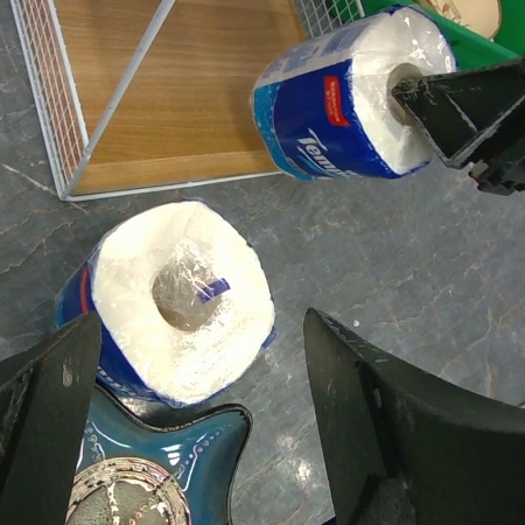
With x increasing toward the image's left edge, which of the plain white roll @ column 174, row 249 or the blue-white paper towel roll @ column 330, row 120 has the larger x? Return JSON.
Answer: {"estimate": "the plain white roll"}
To push the plain white roll @ column 174, row 249 closer to the blue-white paper towel roll @ column 330, row 120, which way in the camera image should the gripper shove it, right or left? Return JSON.
Answer: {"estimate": "right"}
If you read the image row by row starting at the top edge, which of the plain white roll @ column 174, row 249 or the blue-white paper towel roll @ column 330, row 120 comes up first? Return JSON.
Answer: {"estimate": "the blue-white paper towel roll"}
